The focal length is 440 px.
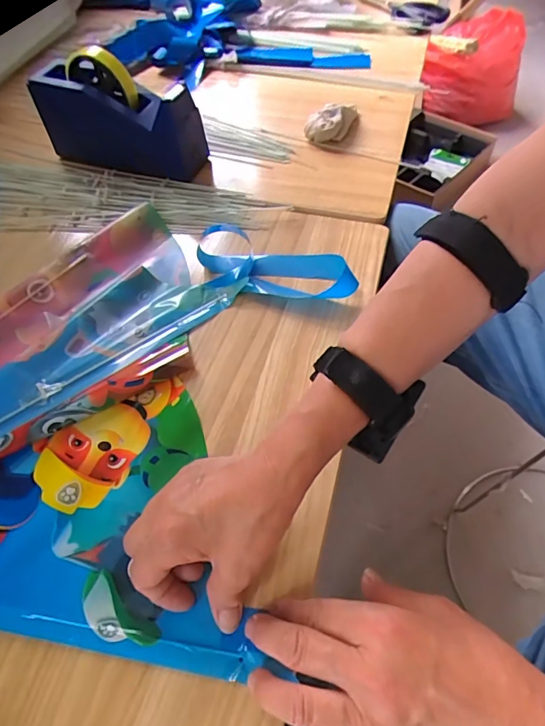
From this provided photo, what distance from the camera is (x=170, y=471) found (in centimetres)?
36.1

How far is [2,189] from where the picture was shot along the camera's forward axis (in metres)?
0.57

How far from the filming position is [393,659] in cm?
22.9

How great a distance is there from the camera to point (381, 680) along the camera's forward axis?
0.23 meters

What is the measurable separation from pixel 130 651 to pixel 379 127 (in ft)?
2.12

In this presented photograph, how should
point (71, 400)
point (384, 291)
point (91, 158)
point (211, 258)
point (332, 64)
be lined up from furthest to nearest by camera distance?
point (332, 64) → point (91, 158) → point (211, 258) → point (71, 400) → point (384, 291)

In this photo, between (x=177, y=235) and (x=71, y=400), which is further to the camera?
(x=177, y=235)

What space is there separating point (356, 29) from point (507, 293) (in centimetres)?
70.7

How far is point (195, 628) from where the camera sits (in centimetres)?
30.3

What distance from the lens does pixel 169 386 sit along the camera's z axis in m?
0.41

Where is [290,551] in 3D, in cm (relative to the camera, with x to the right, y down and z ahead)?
(1.3, 13.8, 32.4)

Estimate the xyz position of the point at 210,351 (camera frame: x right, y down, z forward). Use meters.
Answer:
(-0.060, -0.011, 0.428)

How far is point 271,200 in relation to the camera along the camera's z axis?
541mm

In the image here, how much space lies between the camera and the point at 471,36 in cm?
121.1

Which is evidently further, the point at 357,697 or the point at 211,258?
the point at 211,258

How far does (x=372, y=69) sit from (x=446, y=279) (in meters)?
0.58

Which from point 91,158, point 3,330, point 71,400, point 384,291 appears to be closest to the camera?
point 384,291

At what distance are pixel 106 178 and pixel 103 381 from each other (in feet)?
0.99

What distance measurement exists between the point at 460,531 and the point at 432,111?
3.948 feet

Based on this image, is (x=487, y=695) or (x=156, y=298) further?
(x=156, y=298)

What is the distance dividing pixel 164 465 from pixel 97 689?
0.493 ft

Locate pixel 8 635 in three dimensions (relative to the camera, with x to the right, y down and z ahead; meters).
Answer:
(-0.180, 0.186, 0.303)

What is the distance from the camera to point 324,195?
20.80 inches
